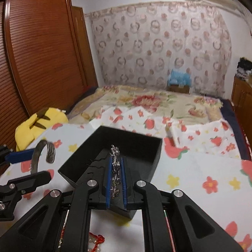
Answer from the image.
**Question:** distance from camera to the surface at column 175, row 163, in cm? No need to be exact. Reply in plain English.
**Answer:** Around 21 centimetres.

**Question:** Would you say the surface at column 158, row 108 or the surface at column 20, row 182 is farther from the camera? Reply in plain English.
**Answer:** That's the surface at column 158, row 108.

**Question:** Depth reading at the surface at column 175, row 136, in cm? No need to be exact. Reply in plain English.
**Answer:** About 57 centimetres from the camera.

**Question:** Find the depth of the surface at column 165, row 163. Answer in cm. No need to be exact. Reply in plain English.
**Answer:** Maybe 21 centimetres.

